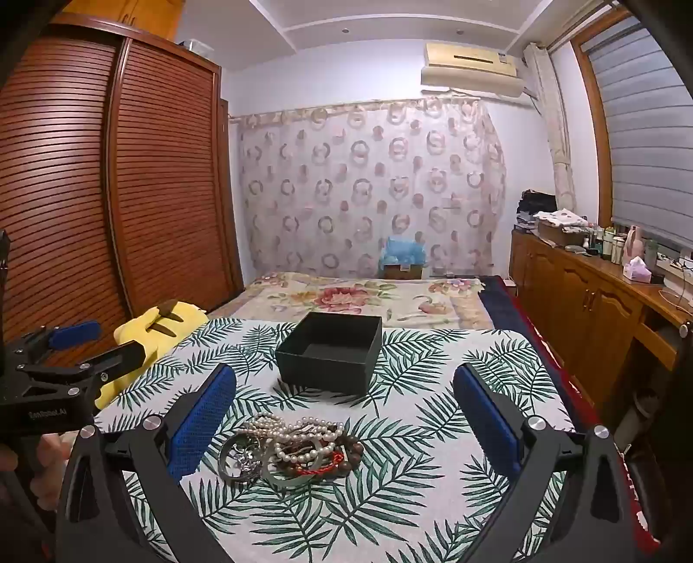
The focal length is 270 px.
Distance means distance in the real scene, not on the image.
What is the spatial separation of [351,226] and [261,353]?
1897 mm

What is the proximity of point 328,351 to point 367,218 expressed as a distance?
188.3 centimetres

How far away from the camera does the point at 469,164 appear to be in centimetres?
183.0

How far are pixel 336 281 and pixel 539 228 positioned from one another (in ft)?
4.906

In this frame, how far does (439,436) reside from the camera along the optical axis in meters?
0.261

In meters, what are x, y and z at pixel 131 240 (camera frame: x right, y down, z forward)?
(-0.812, -0.197, 0.761)

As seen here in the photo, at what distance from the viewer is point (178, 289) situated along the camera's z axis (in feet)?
3.466

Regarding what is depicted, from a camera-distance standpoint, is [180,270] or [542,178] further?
[542,178]

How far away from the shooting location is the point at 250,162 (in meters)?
2.129

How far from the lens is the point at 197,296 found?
3.908ft

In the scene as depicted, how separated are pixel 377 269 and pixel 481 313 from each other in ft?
4.179

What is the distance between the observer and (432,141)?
1.841 meters

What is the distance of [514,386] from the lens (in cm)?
30.8

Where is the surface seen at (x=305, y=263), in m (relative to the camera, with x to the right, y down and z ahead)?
(-0.360, -0.261, 2.393)

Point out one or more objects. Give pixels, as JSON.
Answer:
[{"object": "black box", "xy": [331, 353]}]

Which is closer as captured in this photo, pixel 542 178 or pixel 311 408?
pixel 311 408

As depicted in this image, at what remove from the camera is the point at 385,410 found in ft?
1.023

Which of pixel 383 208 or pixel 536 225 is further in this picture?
pixel 383 208
